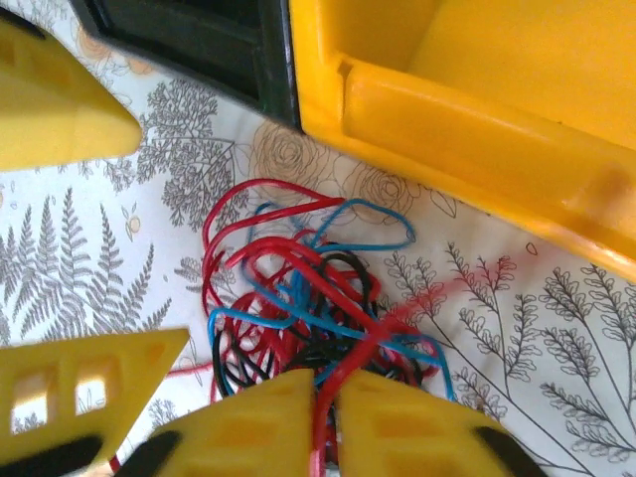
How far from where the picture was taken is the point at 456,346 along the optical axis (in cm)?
12.6

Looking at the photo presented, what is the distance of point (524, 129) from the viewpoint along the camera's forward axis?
8.3cm

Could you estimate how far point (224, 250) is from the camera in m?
0.166

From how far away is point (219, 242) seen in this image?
0.167m

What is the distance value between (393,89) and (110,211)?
16.5 centimetres

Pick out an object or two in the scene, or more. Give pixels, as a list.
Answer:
- red cable (350,361)

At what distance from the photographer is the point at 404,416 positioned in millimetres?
70

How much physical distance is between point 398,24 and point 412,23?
0.43 inches

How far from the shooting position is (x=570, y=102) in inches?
4.56

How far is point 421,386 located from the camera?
0.130 metres

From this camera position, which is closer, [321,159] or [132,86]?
[321,159]

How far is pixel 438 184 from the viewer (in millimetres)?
103

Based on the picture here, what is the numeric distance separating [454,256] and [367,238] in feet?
0.102

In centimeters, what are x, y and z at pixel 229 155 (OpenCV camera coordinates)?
(-4.0, -3.6, 17.0)

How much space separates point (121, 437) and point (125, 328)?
120 millimetres

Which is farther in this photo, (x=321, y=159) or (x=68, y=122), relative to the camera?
(x=321, y=159)

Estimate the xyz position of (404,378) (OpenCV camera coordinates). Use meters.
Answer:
(0.028, 0.047, 0.129)

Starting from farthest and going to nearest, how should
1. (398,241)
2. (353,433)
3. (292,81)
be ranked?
(398,241)
(292,81)
(353,433)
